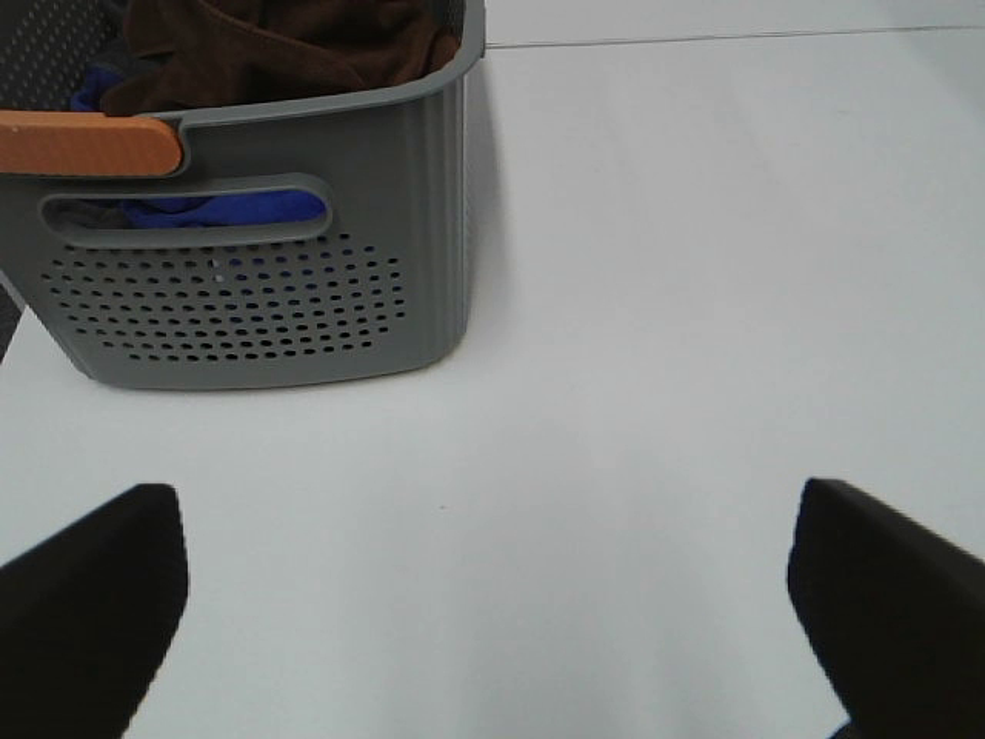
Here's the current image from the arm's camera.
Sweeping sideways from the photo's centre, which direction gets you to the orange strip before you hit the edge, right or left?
left
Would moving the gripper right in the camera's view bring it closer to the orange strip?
no
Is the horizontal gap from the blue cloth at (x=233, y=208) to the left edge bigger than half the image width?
no
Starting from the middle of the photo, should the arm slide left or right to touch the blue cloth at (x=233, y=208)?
left
